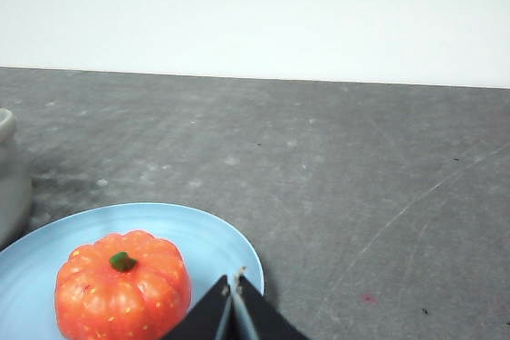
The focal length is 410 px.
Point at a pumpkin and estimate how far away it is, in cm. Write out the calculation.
Pixel: (123, 285)
Edges: (54, 303), (190, 287)
Apparent size = sqrt((190 - 54)**2 + (303 - 287)**2) = 137 px
Actual size ~ 7.7 cm
Distance from the camera = focal length * actual size / apparent size = 410 * 7.7 / 137 = 23.0 cm
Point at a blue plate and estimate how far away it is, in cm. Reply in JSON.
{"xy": [1, 329], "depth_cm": 27.0}
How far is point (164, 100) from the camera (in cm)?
66.3
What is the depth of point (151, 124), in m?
0.578
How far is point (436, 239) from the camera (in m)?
0.339
